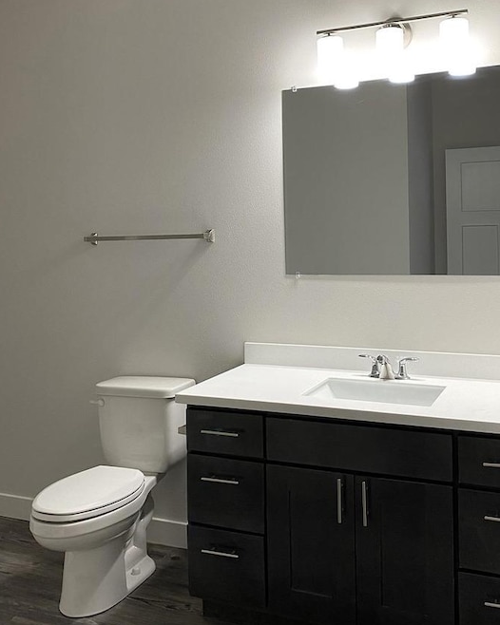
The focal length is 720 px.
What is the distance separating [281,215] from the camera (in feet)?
9.37

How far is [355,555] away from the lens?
87.3 inches

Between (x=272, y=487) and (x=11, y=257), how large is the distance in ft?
6.09

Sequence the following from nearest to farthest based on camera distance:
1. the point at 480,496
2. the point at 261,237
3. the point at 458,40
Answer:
the point at 480,496
the point at 458,40
the point at 261,237

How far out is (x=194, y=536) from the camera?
2483 mm

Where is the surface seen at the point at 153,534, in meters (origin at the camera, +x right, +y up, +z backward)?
(-0.43, -0.99, -3.25)

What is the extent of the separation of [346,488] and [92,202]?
5.84 ft

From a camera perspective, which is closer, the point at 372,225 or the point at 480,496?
the point at 480,496

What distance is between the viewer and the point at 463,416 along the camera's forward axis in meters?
2.06

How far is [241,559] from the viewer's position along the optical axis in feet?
7.88

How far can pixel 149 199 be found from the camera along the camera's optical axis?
10.3ft

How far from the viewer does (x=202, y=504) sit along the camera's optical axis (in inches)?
96.9

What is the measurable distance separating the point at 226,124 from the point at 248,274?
62 cm

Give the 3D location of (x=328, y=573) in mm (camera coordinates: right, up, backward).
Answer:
(244, -809, -2259)

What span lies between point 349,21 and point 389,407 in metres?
1.46

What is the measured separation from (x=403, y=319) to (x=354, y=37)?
3.53ft

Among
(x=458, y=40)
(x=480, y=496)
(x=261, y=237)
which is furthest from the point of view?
(x=261, y=237)

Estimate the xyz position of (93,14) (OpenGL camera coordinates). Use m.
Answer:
(-0.69, 1.32, -3.15)

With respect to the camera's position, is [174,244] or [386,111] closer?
[386,111]

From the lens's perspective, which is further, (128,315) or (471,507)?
(128,315)

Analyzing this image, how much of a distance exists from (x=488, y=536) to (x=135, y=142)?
2.11 meters

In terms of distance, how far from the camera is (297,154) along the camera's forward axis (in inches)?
110

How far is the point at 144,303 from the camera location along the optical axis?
3.19 meters
